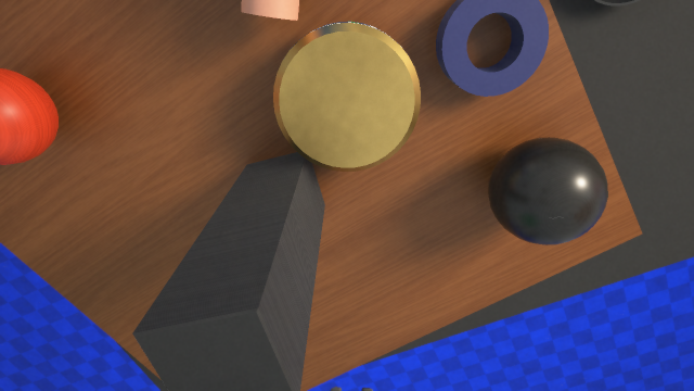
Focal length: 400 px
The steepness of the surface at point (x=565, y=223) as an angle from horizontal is 9°.
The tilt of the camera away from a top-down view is 25°.
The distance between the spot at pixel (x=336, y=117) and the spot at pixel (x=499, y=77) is 3.9 inches.
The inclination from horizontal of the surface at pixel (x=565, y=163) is 51°.
